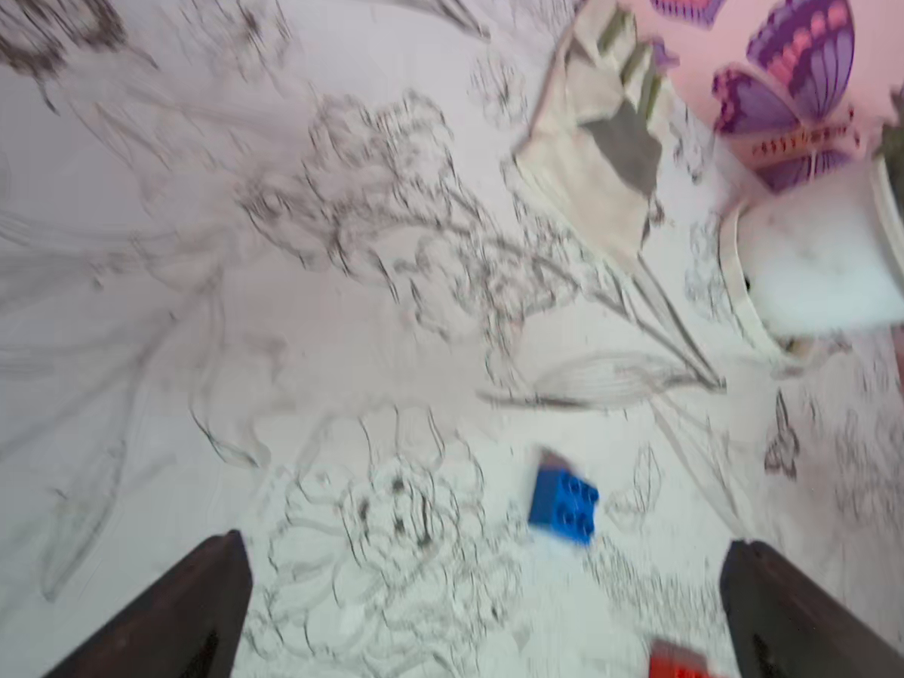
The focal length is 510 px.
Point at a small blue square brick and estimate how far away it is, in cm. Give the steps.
Pixel: (566, 498)
Edge pixels: (534, 497), (593, 512)
Apparent span = sqrt((593 - 534)^2 + (512 - 497)^2) = 61 px
Real span ≈ 3.5 cm
Depth = focal length * real span / apparent span = 510 * 3.5 / 61 = 29.3 cm
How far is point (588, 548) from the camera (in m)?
0.307
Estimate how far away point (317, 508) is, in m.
0.221
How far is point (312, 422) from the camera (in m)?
0.230
